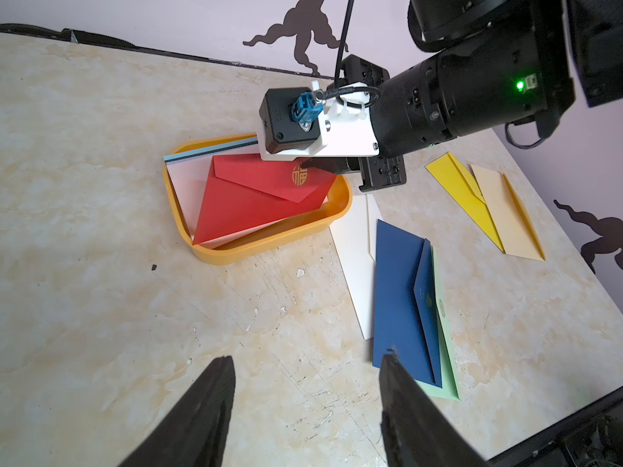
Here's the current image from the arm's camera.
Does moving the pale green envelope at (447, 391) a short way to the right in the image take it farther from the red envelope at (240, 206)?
yes
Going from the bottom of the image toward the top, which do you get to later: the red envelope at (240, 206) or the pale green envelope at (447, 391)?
the red envelope
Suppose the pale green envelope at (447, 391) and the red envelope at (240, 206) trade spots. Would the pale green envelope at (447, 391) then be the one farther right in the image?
no
